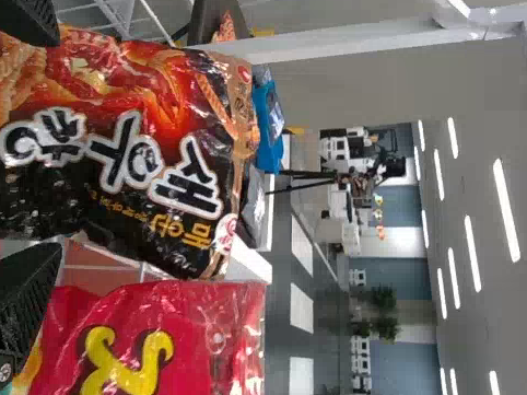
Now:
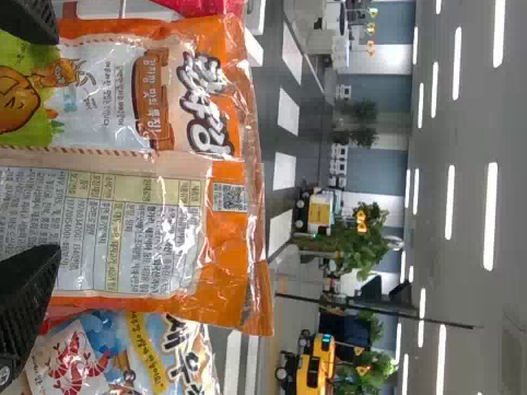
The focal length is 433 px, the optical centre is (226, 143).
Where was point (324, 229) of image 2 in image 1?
out of view
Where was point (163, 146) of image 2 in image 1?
out of view
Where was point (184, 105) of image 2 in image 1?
out of view
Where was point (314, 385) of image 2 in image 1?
out of view
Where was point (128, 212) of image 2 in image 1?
out of view
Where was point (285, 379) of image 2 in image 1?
out of view
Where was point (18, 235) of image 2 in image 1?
out of view
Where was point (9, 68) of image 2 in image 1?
out of view
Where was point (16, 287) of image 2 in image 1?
on the gripper
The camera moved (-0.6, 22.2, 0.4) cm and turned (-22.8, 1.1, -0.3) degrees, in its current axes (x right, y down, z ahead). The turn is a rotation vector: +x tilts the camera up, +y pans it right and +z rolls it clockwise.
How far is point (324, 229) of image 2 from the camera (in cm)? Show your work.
Match in image 1: out of view, so can't triangulate
Depth by eye ~ 716.4 cm
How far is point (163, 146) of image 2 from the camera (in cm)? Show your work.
Match in image 1: out of view, so can't triangulate
Depth by eye ~ 20.0 cm
